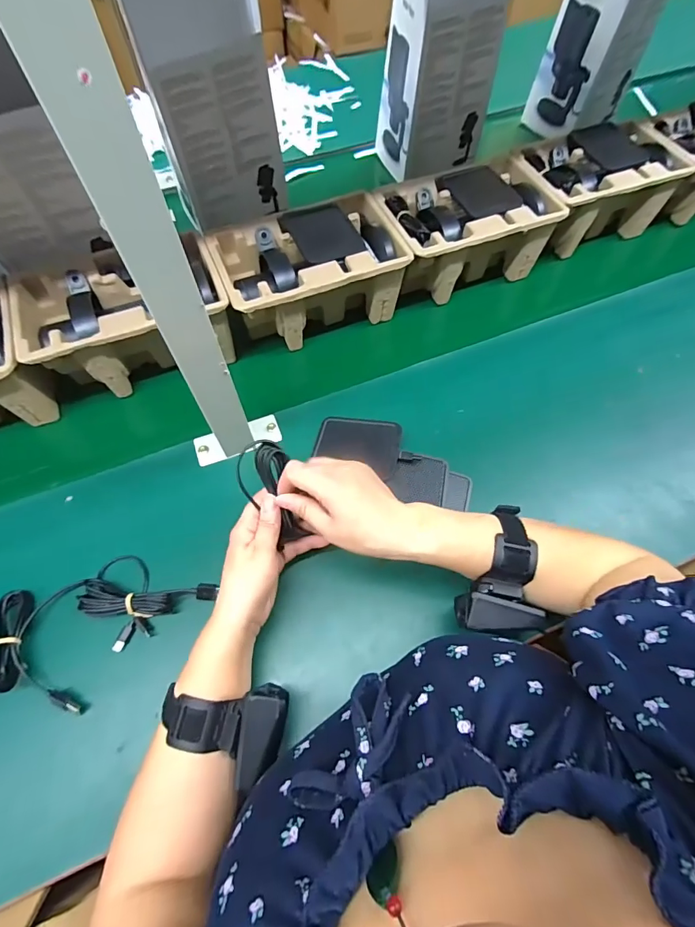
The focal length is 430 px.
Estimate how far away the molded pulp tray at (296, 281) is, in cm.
58.0
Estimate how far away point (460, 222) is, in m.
0.567
